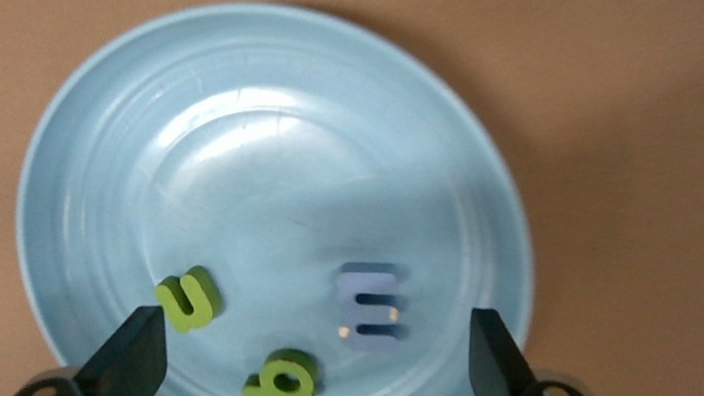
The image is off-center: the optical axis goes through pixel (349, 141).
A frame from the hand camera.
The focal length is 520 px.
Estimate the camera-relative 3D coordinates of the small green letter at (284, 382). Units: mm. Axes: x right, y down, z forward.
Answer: (-28, 105, 225)
